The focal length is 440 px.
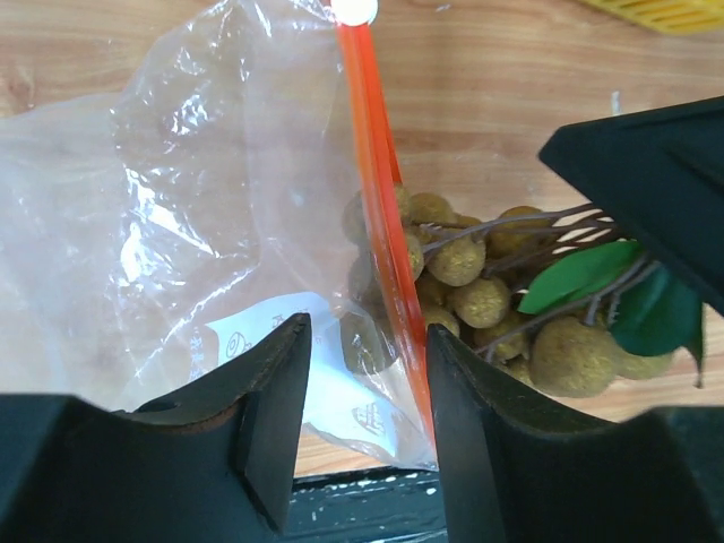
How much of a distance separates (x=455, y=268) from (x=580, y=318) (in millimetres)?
45

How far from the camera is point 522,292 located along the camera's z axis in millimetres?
169

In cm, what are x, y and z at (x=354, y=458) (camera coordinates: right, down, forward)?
(-1.2, 15.2, 36.6)

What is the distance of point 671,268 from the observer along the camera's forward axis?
118mm

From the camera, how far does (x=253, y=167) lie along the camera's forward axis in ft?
0.96

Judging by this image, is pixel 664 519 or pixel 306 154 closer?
pixel 664 519

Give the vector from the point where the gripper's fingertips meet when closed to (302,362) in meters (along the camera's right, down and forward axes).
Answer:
(-0.020, 0.009, -0.008)

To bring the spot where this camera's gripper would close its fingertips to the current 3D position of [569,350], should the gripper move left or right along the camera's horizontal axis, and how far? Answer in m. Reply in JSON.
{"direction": "right", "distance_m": 0.066}

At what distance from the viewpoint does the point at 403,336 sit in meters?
0.16

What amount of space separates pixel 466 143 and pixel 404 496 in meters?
0.30

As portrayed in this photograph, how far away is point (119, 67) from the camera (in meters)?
0.26

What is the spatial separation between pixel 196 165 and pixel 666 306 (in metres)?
0.27

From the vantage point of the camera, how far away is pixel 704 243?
4.59 inches

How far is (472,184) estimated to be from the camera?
0.33 metres

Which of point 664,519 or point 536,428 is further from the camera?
point 536,428

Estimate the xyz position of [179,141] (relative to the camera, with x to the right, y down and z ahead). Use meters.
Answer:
(-0.121, -0.085, 0.279)

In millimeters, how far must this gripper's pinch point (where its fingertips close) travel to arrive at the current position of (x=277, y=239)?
174

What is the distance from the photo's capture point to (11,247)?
0.898 ft

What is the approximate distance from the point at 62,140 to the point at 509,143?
0.30m

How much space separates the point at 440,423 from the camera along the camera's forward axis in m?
0.12

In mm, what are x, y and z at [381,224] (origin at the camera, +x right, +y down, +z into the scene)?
(4, -17, 147)

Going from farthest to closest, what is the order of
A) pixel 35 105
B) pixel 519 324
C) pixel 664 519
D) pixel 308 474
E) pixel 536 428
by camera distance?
pixel 308 474 → pixel 35 105 → pixel 519 324 → pixel 536 428 → pixel 664 519

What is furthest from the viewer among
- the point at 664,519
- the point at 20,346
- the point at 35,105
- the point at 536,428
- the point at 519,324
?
the point at 20,346

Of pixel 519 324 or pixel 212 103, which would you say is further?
pixel 212 103

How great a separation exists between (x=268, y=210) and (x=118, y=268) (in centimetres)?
10.6

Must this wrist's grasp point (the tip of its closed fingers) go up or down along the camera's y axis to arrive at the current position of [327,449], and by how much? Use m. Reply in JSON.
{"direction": "down", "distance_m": 0.123}

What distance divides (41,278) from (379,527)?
13.05 inches
